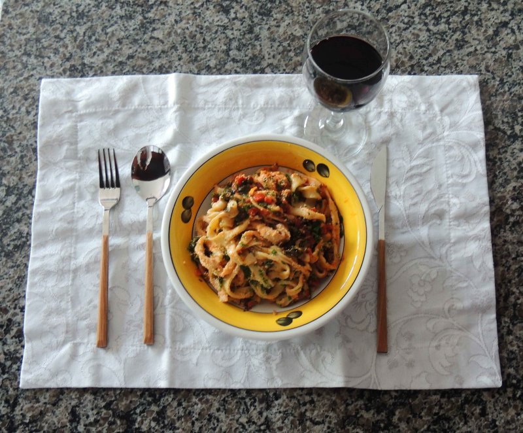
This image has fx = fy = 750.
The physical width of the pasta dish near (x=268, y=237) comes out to 0.138 m.
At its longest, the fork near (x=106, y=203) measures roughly 0.198 m.
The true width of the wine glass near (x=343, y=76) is 0.077 m.
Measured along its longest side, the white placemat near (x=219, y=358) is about 0.449 m.
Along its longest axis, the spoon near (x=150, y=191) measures 0.197 m.
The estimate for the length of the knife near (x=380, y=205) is 0.199 m.
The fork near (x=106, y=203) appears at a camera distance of 0.745 m.
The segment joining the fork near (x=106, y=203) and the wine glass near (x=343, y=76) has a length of 0.264 m.
